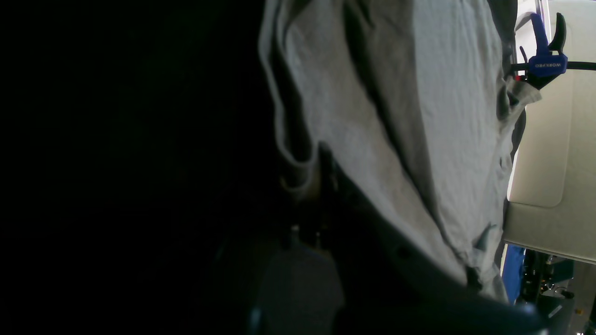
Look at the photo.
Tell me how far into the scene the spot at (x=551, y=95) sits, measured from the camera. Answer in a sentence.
The camera is 23.3 inches from the spot at (x=551, y=95).
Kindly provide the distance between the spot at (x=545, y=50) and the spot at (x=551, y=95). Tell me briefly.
Around 8.7 inches, point to point.
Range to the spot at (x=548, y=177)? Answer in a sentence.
I'd say 23.6 inches.
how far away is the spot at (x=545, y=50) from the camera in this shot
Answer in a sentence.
The spot at (x=545, y=50) sits about 17.4 inches away.
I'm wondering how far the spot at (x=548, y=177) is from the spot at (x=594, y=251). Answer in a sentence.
I get 7.0 inches.
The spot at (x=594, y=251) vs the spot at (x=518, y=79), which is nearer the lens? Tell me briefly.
Closer: the spot at (x=518, y=79)
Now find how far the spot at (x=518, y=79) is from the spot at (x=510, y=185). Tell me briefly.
approx 12.4 inches
